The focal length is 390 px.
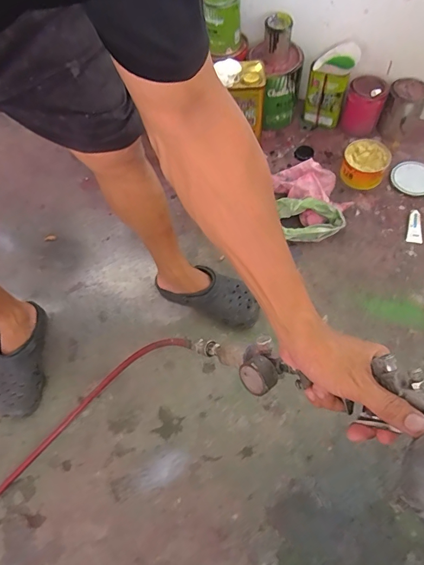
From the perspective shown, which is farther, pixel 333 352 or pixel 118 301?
pixel 118 301

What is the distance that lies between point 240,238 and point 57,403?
712 mm

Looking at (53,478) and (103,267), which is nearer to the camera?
(53,478)

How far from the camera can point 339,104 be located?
1230 millimetres

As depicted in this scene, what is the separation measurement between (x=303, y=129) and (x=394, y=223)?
46.0 cm

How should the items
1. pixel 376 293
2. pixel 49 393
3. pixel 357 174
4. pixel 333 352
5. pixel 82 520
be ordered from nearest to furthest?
pixel 333 352 → pixel 82 520 → pixel 49 393 → pixel 376 293 → pixel 357 174

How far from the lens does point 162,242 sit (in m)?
0.840

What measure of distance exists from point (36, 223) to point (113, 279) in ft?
1.132

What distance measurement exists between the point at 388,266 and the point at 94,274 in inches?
30.69

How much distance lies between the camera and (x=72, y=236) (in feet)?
3.739

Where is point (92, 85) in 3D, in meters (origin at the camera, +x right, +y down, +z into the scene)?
(-0.164, -0.271, 0.541)

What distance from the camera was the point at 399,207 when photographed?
1.122 metres

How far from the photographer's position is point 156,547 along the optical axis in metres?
0.765

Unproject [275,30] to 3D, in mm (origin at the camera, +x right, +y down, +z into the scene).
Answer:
(181, -722, 1125)

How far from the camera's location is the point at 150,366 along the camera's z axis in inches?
36.17

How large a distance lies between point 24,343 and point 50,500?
1.097 ft

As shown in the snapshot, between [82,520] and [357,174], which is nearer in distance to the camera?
[82,520]

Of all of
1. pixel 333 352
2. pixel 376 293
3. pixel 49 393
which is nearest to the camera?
pixel 333 352

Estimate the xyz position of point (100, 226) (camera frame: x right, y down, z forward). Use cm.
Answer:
(-33.1, -16.6, 116.0)

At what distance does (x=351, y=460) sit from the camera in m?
0.837

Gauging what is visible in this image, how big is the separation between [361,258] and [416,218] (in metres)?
0.191

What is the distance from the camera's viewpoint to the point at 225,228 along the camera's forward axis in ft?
1.217

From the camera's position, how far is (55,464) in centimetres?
83.5
